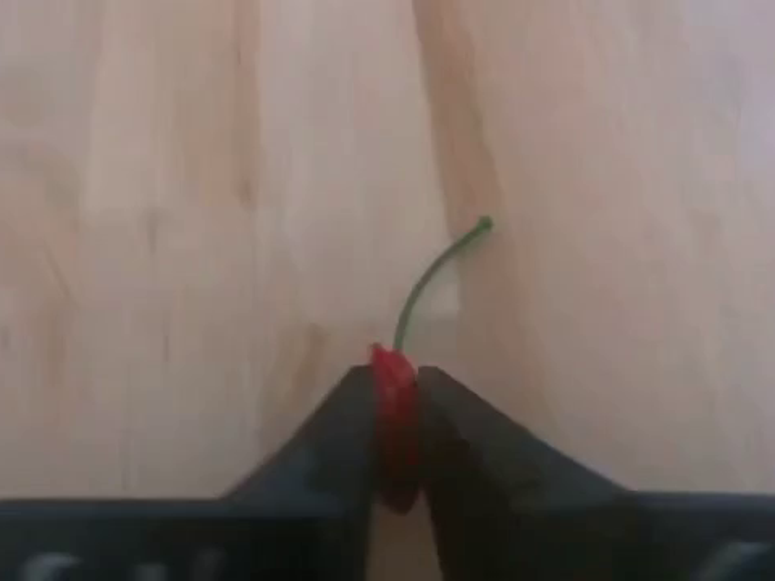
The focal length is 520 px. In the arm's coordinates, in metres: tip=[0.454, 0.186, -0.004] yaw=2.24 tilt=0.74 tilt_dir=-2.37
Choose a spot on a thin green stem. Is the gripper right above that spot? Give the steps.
Thin green stem: pixel (420, 283)
Spot straight below the gripper: (399, 387)
Offset right in the image ≈ 0.006 m
Offset up in the image ≈ 0.025 m
Image right, in the arm's axes = (cos(yaw), sin(yaw)) = (cos(2.24), sin(2.24)) = (-0.620, 0.784)
Image up, in the arm's axes = (-sin(yaw), cos(yaw)) = (-0.784, -0.620)
Move = offset right × image right + offset up × image up = 0.006 × (-0.620, 0.784) + 0.025 × (-0.784, -0.620) = (-0.023, -0.011) m
Goal = tip + move = (0.454, 0.186) + (-0.023, -0.011) = (0.431, 0.175) m
Length of the move = √((-0.023)² + (-0.011)²) = 0.025 m
Lined up (within 0.02 m)? 0.025 ≥ 0.02, so no
